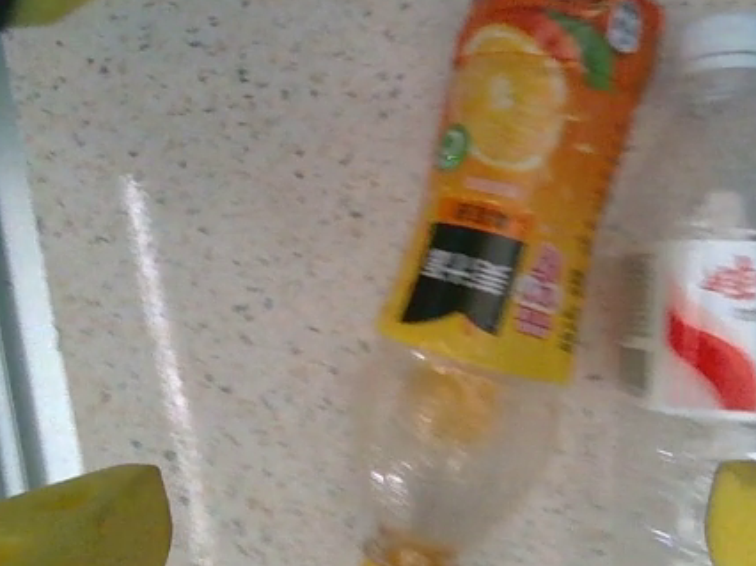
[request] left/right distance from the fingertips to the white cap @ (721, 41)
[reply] About 3.4 inches right, I think.
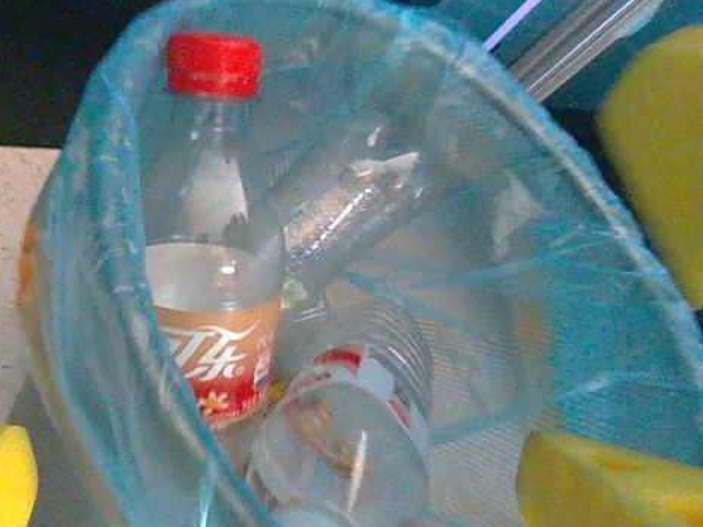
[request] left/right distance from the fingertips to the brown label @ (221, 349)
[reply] About 0.7 inches left, I think.
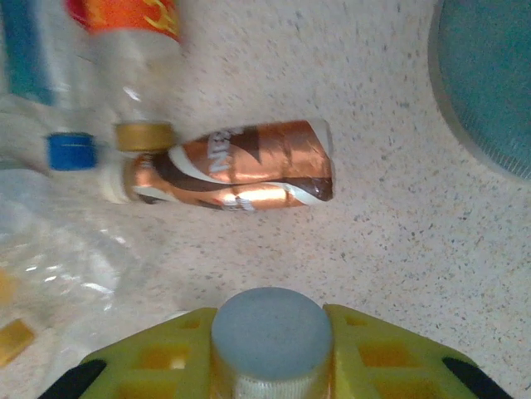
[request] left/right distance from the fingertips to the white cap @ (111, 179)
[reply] About 4.4 inches left, I think.
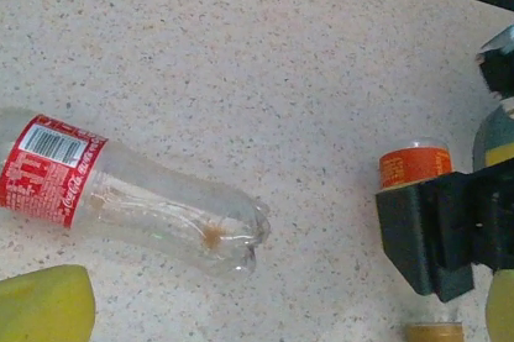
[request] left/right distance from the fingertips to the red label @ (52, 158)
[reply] About 5.4 inches left, I think.
